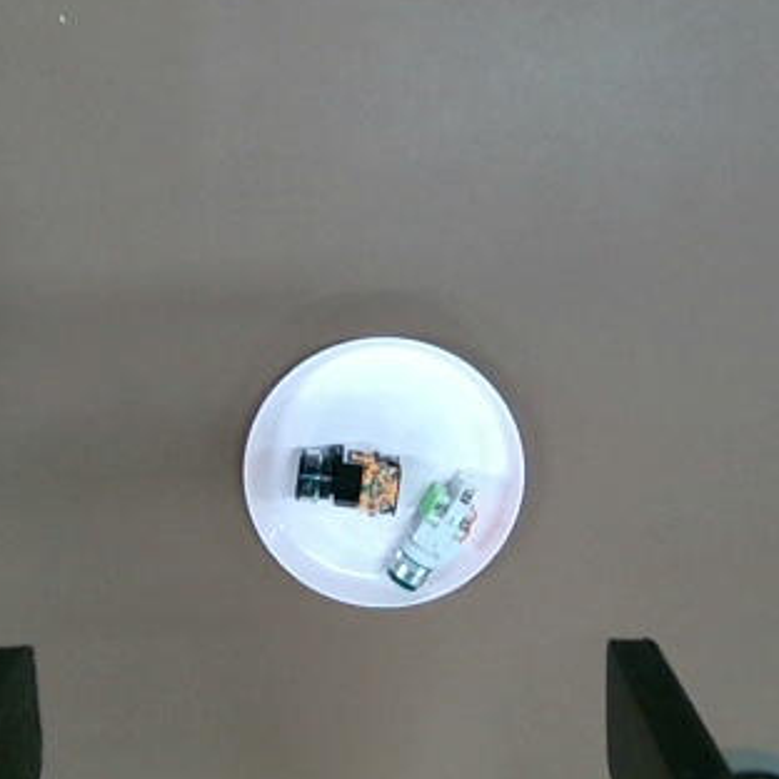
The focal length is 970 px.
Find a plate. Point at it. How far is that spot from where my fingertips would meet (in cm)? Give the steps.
Where the fingertips would meet: at (321, 660), depth: about 16.4 cm
Plate: at (405, 398), depth: about 63.9 cm
Forward = object depth - fingertip depth = 63.9 - 16.4 = 47.5 cm
Right of the fingertips: about 2.4 cm
Down from the fingertips: about -0.1 cm
Distance = sqrt(forward^2 + right^2 + down^2) = sqrt(47.5^2 + 2.4^2 + (-0.1)^2) = 47.6 cm
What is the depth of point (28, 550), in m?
0.659
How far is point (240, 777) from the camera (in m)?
0.686
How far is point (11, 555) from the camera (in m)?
0.660
